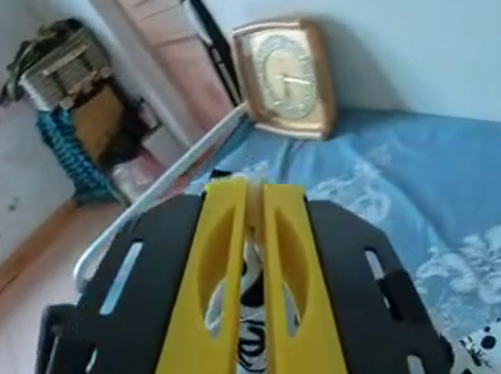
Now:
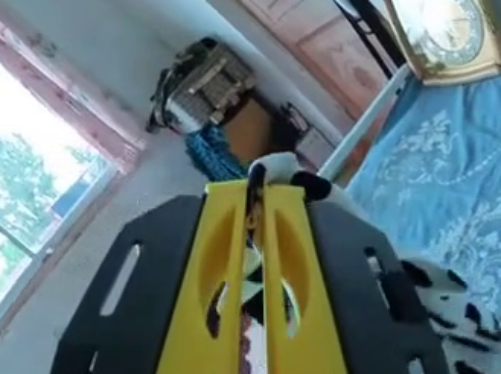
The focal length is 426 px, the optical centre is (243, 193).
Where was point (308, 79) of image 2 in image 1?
[162, 80]
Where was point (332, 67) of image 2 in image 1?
[186, 76]
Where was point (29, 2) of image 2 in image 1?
out of view
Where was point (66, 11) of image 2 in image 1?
out of view
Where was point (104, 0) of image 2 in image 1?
out of view
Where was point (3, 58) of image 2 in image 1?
out of view
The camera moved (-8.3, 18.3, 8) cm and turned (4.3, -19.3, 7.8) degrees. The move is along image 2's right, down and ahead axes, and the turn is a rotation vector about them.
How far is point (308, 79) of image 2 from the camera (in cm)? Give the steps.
Match in image 1: (162, 80)
Lens distortion: small
With the camera's turn undone = (162, 80) rotated by (-4.3, 19.3, -7.8) degrees = (295, 117)
Disparity in y = 117 - 79 = 38 px
Pixels from centre = 117 - 193 = -76 px
Depth = (focal length * move down - pixels from centre * move ahead) / disparity = (426 * 18.3 - (-76) * 8) / 38 = (7795.8 - (-608)) / 38 = 8403.8 / 38 = 221.2 cm
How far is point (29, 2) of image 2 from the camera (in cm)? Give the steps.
Match in image 1: out of view, so can't triangulate
Depth: about 270.0 cm
